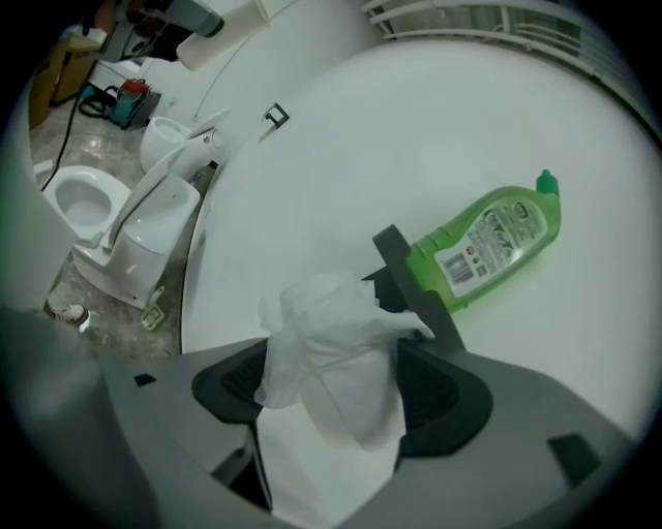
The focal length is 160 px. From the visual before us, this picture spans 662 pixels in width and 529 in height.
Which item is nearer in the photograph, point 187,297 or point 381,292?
point 381,292

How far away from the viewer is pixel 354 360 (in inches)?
2.99

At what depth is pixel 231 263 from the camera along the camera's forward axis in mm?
427

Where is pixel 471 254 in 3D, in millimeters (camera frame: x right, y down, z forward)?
(125, -8, 114)

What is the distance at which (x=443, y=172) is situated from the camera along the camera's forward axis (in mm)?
186

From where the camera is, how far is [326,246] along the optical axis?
262 millimetres

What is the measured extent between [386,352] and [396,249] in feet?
0.226

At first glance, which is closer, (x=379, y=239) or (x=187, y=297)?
(x=379, y=239)

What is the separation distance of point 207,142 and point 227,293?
47.14 inches

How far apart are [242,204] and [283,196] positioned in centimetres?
26.2

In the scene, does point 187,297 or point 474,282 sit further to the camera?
point 187,297

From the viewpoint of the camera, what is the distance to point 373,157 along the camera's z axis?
0.852 ft

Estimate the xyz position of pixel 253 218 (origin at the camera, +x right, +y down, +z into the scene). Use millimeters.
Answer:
(-236, -135, 435)

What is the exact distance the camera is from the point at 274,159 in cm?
50.9

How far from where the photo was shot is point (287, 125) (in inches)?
24.48

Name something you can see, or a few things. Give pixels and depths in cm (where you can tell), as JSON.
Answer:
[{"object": "bottle", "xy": [486, 243]}, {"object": "holder", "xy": [414, 285], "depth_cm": 9.4}, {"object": "roll", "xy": [332, 332], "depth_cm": 7.8}]

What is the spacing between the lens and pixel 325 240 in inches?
10.50

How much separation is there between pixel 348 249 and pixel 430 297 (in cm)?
16.2
